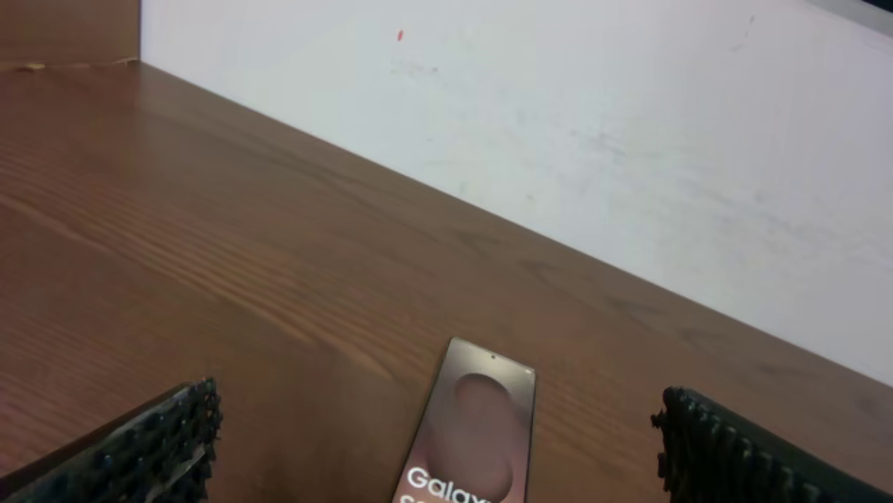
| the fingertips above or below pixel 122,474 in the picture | Above. |
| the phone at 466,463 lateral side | Right. |
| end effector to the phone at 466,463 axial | 12.2 cm. |
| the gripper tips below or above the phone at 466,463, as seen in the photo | Above. |
